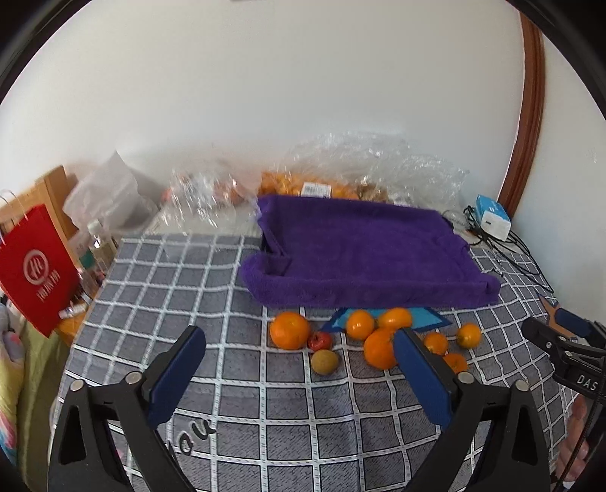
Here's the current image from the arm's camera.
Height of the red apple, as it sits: 16 mm
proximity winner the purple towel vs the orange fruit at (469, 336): the orange fruit
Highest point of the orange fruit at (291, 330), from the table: 25 mm
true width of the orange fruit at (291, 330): 40 mm
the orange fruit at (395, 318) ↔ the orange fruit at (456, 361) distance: 86 mm
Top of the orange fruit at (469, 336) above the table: 22 mm
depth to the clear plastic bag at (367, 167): 466 mm
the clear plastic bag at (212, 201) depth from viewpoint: 365 mm
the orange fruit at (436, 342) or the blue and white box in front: the orange fruit
